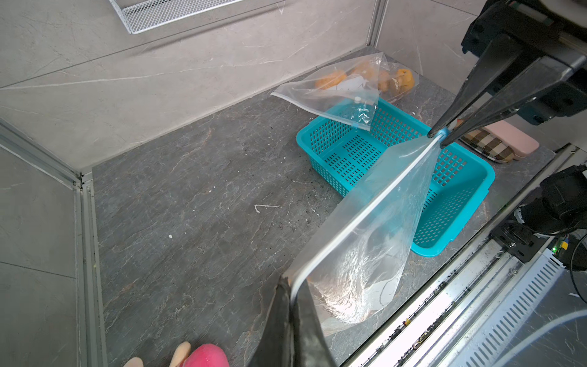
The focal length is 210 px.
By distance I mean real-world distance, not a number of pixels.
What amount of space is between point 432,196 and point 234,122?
0.59m

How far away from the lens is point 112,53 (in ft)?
1.60

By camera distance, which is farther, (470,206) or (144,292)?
(144,292)

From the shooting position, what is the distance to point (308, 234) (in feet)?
1.52

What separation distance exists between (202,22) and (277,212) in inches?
20.09

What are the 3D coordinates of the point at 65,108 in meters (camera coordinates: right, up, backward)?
(-0.562, 0.154, -0.505)

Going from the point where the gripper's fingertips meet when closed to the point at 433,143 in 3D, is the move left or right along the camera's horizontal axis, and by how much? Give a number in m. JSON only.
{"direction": "right", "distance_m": 0.122}

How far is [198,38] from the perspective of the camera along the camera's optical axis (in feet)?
1.85

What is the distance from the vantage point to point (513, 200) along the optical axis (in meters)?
0.49

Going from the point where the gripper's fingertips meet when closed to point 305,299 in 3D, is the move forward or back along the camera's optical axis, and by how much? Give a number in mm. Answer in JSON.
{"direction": "back", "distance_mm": 17}

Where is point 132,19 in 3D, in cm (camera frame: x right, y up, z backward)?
(-33.1, 30.0, -42.0)

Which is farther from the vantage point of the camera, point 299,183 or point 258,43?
point 258,43

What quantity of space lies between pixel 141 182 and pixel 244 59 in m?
0.46

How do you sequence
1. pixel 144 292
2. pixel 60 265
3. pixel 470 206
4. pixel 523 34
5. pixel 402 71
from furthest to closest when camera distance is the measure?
pixel 402 71 → pixel 60 265 → pixel 144 292 → pixel 470 206 → pixel 523 34

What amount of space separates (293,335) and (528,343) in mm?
540

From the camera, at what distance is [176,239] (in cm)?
47.0

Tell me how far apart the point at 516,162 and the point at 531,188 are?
0.08 m

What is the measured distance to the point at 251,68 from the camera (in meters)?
0.70

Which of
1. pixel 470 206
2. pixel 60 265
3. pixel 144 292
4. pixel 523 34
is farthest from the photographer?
pixel 60 265

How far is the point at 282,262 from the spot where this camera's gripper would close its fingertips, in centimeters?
36.1

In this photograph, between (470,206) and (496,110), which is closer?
(496,110)

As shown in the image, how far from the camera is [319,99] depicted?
0.54m

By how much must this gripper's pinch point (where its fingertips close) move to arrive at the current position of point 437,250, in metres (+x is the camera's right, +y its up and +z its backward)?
(0.236, -0.064, -0.240)

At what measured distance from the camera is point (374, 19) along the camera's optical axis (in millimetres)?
847

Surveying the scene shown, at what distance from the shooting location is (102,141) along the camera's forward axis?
591mm

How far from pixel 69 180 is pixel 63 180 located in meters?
0.01

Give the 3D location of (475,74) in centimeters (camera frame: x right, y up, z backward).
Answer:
(14.6, 7.5, -16.3)
